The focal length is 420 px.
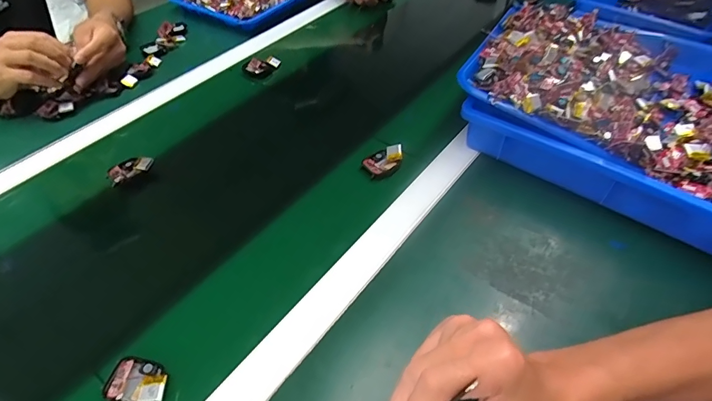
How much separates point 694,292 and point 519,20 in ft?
1.21

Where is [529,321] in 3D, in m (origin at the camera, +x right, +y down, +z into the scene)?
(0.164, 0.115, 0.394)

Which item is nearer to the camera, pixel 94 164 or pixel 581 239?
pixel 581 239

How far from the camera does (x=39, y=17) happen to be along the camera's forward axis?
845mm

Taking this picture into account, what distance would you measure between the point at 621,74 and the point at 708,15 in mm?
386

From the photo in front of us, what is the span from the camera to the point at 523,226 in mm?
463

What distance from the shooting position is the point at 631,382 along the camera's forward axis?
0.29m

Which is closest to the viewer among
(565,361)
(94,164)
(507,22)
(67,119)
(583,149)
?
(565,361)

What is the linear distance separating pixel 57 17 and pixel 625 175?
234.1 cm

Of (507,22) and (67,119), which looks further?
(67,119)

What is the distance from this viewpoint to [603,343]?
32.3cm

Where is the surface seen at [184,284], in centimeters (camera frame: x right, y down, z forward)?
(-45.8, 22.5, 111.4)

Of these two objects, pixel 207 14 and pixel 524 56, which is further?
pixel 207 14

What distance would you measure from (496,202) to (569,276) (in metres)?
0.12

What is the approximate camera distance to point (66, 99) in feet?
2.07

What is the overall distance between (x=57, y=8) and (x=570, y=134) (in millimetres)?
2252

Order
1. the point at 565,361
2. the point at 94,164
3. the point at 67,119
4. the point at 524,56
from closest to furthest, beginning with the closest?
1. the point at 565,361
2. the point at 524,56
3. the point at 67,119
4. the point at 94,164

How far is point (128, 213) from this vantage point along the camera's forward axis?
104.1 cm

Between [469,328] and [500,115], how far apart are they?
0.928 ft

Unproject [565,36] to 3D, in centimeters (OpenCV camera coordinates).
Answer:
(27.7, -21.6, 54.9)

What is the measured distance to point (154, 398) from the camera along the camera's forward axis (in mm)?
340

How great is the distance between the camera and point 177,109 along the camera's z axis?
0.71m

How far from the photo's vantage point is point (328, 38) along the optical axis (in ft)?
3.02
